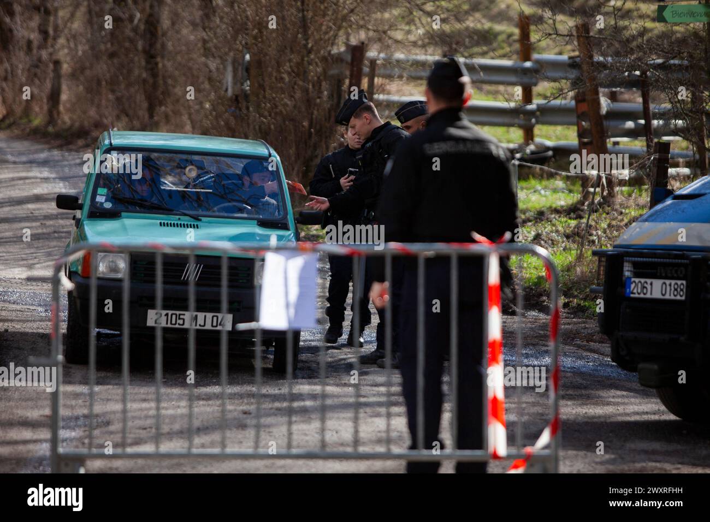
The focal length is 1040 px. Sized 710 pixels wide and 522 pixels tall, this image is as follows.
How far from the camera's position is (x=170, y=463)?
556 cm

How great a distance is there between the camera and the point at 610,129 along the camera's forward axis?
55.5ft

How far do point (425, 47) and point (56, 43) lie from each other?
67.2ft

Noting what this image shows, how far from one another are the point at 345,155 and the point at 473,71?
10.9 m

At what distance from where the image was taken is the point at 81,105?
29906 mm

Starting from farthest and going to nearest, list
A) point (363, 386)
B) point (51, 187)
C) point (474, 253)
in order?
point (51, 187), point (363, 386), point (474, 253)

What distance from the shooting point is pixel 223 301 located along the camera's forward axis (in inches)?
209

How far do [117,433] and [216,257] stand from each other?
176 centimetres

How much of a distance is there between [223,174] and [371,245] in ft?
9.31

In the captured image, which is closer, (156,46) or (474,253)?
(474,253)

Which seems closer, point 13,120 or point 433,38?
point 433,38

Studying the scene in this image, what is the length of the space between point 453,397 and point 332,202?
12.9ft

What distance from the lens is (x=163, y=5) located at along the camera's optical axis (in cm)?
2761

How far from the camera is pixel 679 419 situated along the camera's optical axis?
7109mm

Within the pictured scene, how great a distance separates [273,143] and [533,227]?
15.7ft

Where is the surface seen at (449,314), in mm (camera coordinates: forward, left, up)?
(4969, -450, -254)

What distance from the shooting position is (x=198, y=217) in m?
8.26

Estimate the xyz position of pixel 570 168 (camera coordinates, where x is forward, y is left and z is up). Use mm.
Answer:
(15523, -3213, 1381)

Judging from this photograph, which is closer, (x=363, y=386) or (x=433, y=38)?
(x=363, y=386)

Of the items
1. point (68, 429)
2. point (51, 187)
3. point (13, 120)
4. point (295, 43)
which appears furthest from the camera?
point (13, 120)

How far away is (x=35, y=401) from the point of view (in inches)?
273

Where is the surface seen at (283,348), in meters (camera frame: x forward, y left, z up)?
(7.88, 0.54, -0.66)

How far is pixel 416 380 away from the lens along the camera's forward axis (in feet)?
16.5
